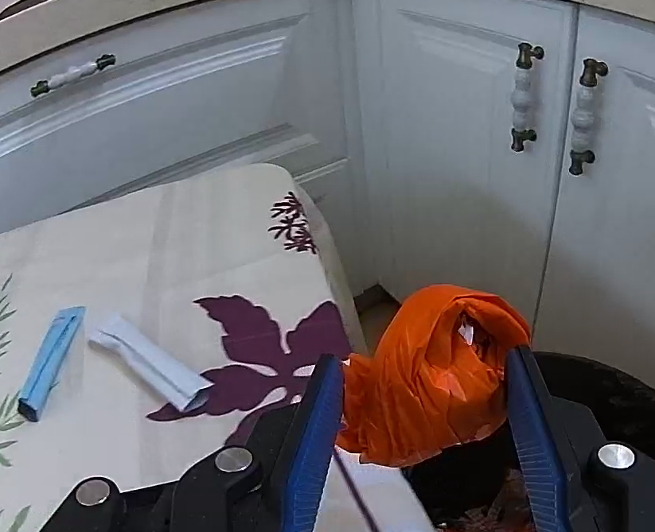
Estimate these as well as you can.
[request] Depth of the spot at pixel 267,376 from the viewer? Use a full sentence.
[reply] Along the camera's viewing axis, the spot at pixel 267,376 is 22.8 centimetres out.
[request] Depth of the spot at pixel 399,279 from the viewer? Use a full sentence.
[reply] Along the camera's viewing axis, the spot at pixel 399,279 is 92.2 centimetres out.
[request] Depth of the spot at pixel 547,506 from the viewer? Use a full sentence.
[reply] Along the camera's viewing axis, the spot at pixel 547,506 is 7.0 centimetres out.
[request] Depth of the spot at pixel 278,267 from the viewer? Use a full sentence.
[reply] Along the camera's viewing axis, the spot at pixel 278,267 is 29.1 centimetres out.
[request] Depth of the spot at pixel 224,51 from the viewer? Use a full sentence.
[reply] Along the camera's viewing axis, the spot at pixel 224,51 is 62.1 centimetres out.
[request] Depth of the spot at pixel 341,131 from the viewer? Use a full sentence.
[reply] Along the camera's viewing axis, the spot at pixel 341,131 is 79.3 centimetres out.
